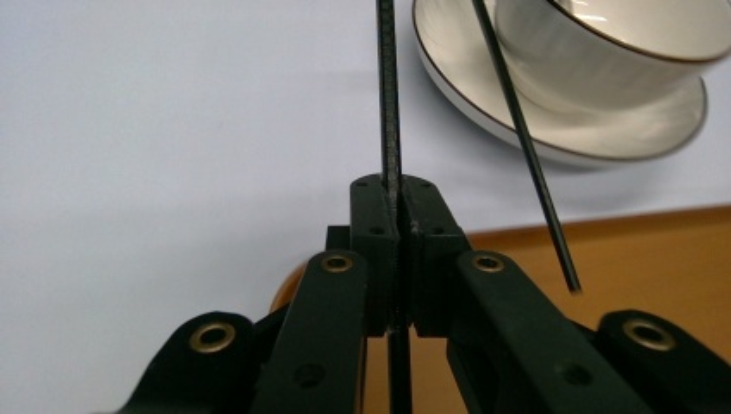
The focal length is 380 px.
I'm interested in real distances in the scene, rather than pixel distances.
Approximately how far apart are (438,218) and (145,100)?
0.18m

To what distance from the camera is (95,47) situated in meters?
0.21

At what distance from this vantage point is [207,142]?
0.19 meters

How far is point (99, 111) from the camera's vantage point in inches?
7.34

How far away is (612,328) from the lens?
0.197ft

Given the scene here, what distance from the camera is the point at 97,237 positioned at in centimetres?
15.6

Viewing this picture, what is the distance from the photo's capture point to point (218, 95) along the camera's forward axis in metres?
0.20

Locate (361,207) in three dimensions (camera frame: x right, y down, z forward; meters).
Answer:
(-0.001, 0.000, 0.089)

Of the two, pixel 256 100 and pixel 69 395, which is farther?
pixel 256 100

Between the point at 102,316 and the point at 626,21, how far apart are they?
309 millimetres

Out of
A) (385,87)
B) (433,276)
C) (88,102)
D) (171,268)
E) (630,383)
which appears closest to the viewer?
(630,383)

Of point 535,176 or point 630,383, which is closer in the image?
point 630,383

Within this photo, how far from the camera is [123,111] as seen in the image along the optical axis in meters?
0.19

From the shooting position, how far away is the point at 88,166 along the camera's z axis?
0.17m

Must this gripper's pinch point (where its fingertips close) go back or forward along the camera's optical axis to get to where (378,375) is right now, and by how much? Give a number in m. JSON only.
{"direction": "forward", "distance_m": 0.030}

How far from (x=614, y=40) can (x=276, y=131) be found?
0.526ft

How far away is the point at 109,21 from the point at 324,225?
0.592ft

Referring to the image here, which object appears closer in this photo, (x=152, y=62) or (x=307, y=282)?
(x=307, y=282)

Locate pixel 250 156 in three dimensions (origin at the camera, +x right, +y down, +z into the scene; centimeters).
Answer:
(-5.8, -2.6, 18.9)

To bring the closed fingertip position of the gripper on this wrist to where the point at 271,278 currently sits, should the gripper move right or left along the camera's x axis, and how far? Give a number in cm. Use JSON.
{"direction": "left", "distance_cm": 4.5}

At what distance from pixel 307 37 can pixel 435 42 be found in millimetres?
82

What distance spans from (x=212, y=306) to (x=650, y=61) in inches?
8.19

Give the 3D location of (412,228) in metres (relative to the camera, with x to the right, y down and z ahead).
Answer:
(0.010, 0.005, 0.081)

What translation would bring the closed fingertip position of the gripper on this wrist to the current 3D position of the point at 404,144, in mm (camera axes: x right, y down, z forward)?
(17, -31, 101)

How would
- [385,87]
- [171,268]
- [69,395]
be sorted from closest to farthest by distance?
[385,87] < [69,395] < [171,268]

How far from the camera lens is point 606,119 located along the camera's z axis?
22.4 cm

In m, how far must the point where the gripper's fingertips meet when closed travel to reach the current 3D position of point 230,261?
0.09
